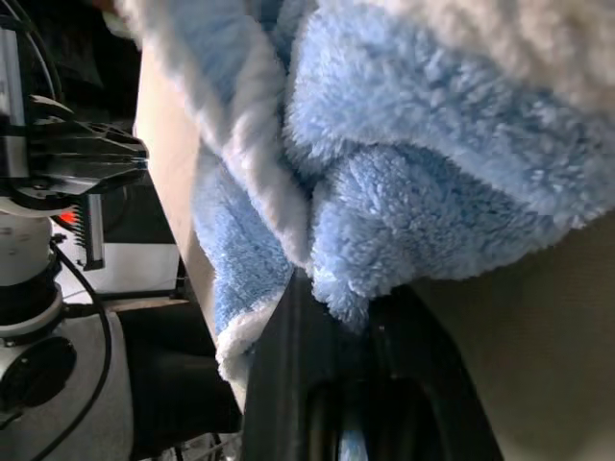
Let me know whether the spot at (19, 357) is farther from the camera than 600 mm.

no

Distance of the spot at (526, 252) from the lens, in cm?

It's about 6.3 cm away.

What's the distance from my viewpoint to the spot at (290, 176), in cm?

Roughly 6.8 cm from the viewpoint.

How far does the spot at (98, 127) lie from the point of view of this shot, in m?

It's about 0.161 m away.

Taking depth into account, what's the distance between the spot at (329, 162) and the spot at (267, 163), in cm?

Around 1.1 cm, point to point.

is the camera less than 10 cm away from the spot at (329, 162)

yes

